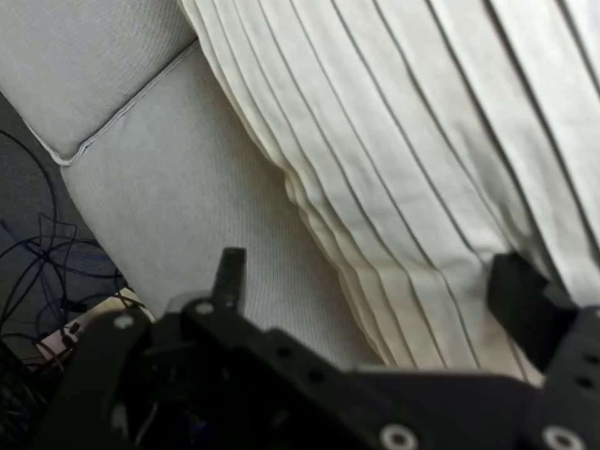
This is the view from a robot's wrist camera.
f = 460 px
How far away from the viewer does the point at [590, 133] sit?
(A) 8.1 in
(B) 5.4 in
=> (B) 5.4 in
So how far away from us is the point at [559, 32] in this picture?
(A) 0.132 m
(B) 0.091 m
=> (A) 0.132 m
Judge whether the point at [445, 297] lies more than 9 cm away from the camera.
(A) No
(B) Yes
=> (B) Yes
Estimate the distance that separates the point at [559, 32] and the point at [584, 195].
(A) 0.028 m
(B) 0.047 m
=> (B) 0.047 m
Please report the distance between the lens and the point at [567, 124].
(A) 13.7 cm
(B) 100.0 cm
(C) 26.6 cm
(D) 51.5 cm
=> (A) 13.7 cm
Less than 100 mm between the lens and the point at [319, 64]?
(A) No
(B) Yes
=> (A) No
